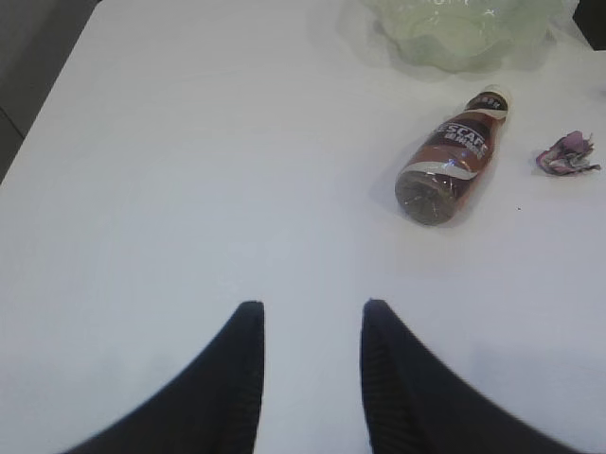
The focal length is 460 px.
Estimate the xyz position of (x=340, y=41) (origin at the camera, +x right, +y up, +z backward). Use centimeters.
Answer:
(4.5, 21.1, -57.9)

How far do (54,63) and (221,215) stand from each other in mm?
459

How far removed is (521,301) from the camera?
36.2 centimetres

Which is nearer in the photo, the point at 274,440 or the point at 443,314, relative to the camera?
the point at 274,440

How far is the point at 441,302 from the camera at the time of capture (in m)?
0.365

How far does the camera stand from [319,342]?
0.349 meters

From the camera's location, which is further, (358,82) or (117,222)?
(358,82)

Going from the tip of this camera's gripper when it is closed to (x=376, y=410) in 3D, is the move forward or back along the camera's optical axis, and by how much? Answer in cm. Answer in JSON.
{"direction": "back", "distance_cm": 2.2}

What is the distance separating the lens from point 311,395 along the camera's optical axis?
32.6 cm

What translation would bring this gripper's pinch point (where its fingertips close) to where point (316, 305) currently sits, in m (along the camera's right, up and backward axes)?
(0.008, -0.042, -0.247)

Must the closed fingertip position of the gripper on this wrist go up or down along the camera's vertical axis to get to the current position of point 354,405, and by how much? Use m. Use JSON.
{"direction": "down", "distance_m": 0.101}

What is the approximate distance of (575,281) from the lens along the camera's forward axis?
37.0cm

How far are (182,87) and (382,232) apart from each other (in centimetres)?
29.3

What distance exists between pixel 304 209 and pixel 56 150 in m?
0.268

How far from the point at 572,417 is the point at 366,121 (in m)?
0.313

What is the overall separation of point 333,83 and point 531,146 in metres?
0.218

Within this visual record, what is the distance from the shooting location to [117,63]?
567 millimetres

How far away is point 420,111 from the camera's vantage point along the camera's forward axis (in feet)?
1.631

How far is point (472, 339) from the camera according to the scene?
346 mm

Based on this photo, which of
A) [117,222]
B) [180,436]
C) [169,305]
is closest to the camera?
[180,436]

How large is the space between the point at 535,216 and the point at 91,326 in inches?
14.93

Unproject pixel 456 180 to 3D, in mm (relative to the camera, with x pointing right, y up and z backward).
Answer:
(120, 24, -367)

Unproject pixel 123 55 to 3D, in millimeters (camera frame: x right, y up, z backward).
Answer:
(-222, 192, -577)

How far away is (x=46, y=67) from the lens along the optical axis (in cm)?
68.4

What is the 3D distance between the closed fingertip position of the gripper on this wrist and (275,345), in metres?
0.239

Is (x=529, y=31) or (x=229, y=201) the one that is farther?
(x=529, y=31)

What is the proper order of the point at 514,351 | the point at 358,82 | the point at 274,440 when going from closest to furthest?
the point at 274,440, the point at 514,351, the point at 358,82
